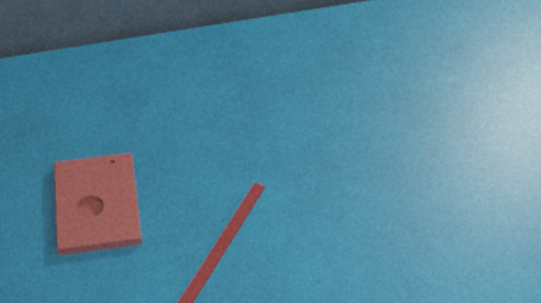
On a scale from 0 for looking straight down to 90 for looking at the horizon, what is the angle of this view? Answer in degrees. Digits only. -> 39
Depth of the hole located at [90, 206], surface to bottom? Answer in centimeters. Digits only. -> 0.8
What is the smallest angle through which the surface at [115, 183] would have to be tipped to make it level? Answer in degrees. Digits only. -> 0
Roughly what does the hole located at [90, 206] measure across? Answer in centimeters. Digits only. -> 2.7
